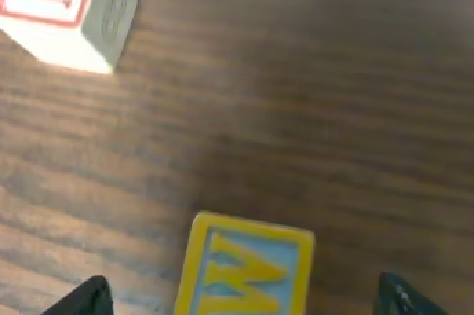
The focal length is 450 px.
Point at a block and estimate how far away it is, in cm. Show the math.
Location: (241, 301)
Endpoints: (182, 273), (304, 298)
Span in pixels = √((304 − 182)² + (298 − 273)²) = 125 px
Actual span ≈ 2.9 cm
Distance = focal length × actual span / span in pixels = 450 × 2.9 / 125 = 10.4 cm
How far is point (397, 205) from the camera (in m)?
0.14
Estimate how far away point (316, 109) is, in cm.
14.4
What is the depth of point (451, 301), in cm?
12.8
